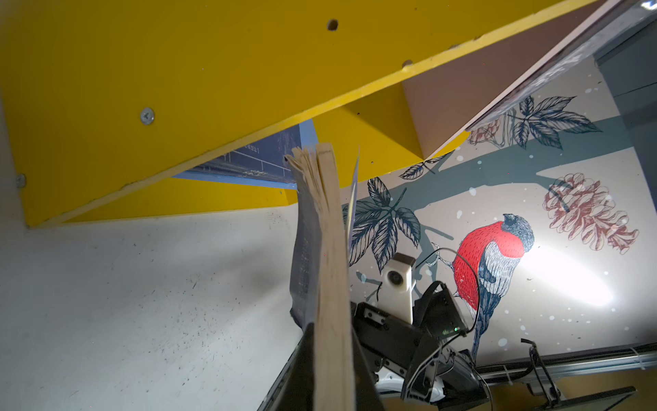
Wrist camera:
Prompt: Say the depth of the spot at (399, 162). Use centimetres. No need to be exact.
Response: About 59 centimetres.

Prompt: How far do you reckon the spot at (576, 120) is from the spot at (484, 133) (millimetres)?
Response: About 224 millimetres.

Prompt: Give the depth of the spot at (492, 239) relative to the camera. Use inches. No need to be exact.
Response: About 28 inches.

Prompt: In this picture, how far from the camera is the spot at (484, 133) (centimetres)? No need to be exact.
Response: About 71 centimetres.

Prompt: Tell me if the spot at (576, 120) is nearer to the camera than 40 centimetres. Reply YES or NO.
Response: NO.

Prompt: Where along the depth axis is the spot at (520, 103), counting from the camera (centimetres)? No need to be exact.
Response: About 68 centimetres.

